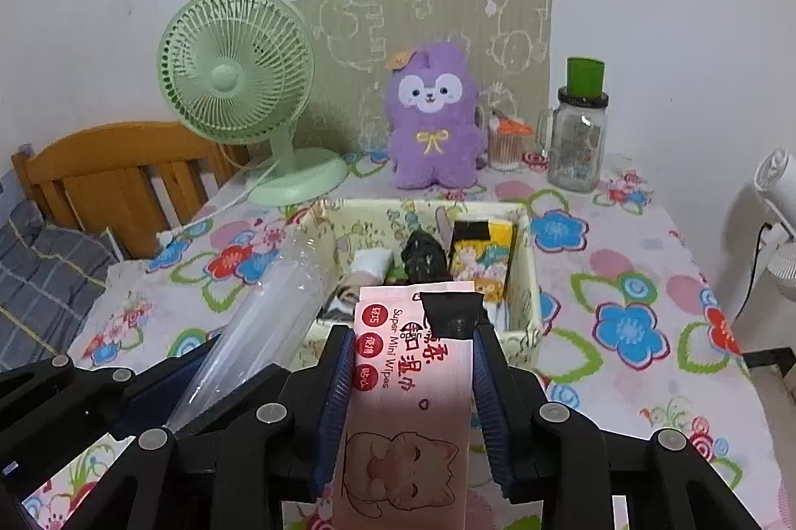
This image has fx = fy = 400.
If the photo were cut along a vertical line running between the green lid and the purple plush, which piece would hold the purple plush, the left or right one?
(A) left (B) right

A

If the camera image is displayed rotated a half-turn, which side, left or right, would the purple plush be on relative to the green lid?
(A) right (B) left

A

